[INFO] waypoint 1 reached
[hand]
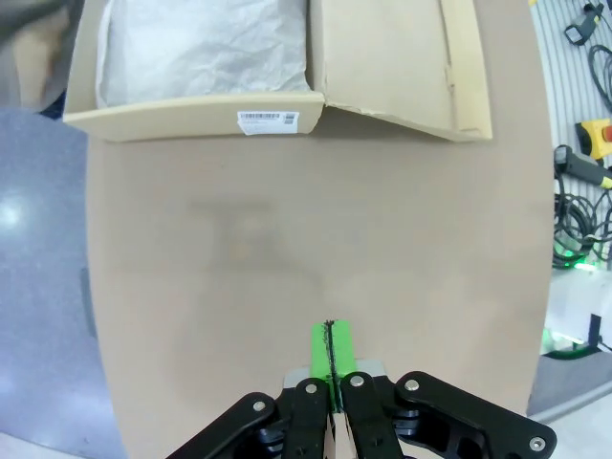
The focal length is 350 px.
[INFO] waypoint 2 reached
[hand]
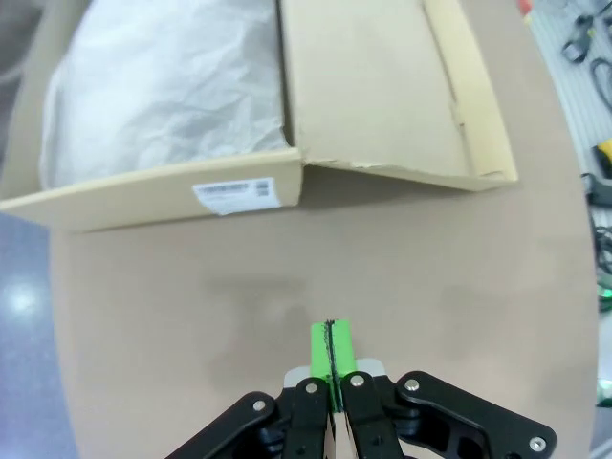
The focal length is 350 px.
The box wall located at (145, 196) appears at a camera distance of 20.8cm.
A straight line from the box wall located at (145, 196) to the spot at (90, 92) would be 10.5cm long.
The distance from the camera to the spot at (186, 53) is 22.3cm.
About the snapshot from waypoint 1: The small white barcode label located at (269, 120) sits 27.9cm from the camera.
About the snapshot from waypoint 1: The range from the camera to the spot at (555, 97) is 54.1cm.
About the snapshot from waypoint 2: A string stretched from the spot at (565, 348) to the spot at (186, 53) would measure 47.1cm.
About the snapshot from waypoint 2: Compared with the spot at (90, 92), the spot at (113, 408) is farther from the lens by 5.0cm.
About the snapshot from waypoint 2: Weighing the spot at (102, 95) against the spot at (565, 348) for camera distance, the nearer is the spot at (102, 95).
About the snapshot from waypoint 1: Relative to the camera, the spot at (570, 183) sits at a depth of 54.3cm.
